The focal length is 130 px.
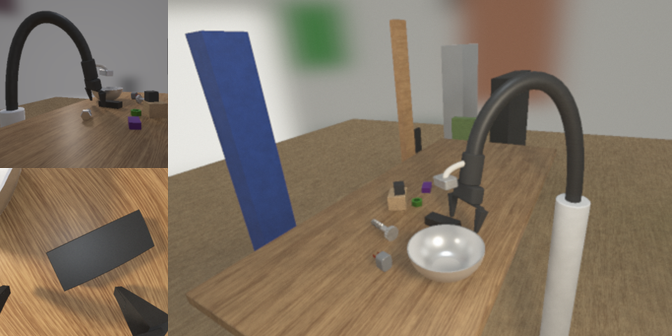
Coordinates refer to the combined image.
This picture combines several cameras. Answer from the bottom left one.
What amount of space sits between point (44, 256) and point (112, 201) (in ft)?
0.313

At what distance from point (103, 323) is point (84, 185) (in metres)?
0.159

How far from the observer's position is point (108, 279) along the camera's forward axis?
0.134 m

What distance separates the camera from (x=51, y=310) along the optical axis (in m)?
0.131

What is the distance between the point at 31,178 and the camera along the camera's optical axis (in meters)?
0.124

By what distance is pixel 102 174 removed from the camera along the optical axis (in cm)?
13.0

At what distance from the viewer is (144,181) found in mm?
135

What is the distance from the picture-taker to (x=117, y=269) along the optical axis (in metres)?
0.135

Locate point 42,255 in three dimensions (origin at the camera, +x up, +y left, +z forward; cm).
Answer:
(-0.4, 4.3, 12.8)

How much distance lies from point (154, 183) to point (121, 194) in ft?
0.185

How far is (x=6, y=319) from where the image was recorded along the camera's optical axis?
0.126 meters

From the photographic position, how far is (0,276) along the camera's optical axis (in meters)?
0.124

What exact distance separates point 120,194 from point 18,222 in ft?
0.392

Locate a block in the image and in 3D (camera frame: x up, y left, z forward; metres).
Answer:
(100, 250), at (0.001, -0.014, 0.107)

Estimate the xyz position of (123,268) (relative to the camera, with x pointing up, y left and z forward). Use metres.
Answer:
(-0.017, -0.043, 0.135)
